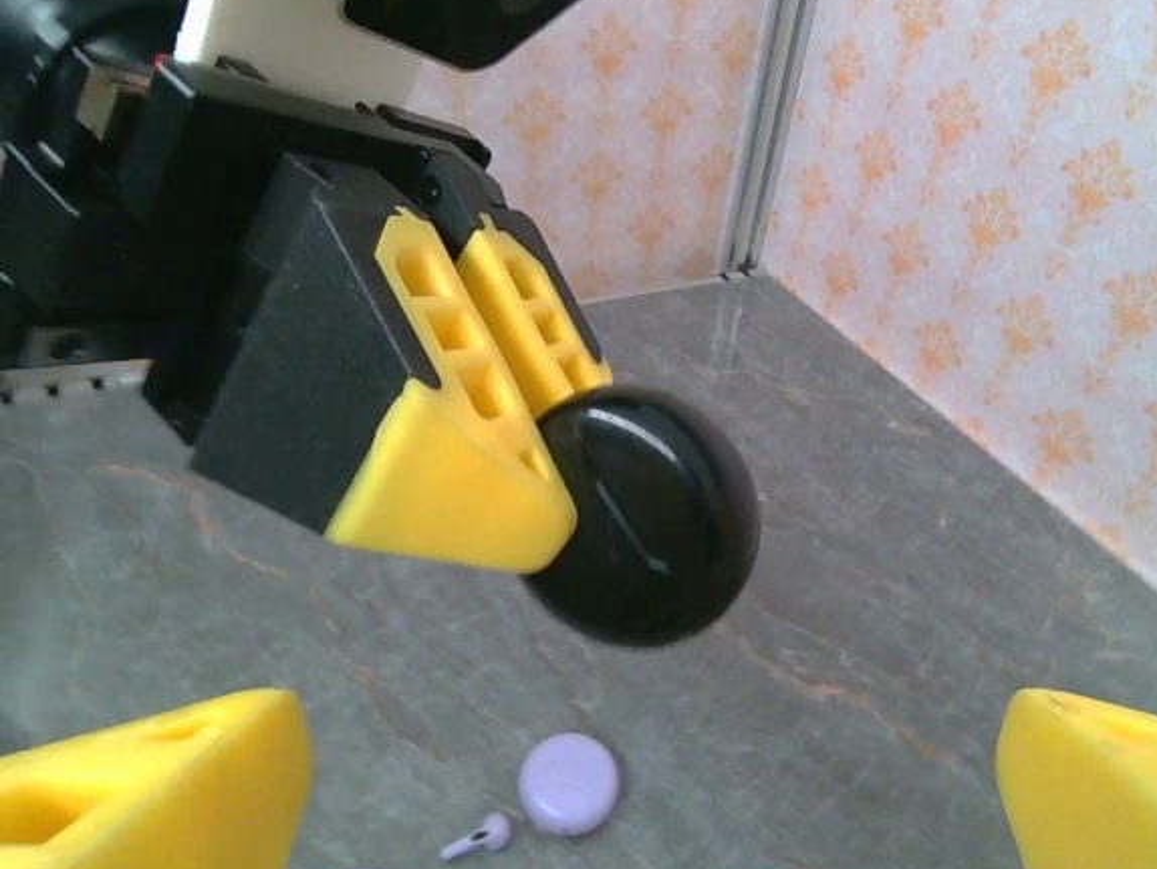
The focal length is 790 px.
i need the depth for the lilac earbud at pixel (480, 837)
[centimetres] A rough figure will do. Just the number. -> 37
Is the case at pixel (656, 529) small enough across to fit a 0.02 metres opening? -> No.
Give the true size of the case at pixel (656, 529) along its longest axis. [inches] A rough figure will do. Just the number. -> 2
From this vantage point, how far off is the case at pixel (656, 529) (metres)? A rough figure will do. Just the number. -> 0.14
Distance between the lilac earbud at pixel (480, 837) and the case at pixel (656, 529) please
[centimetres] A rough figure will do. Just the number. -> 30
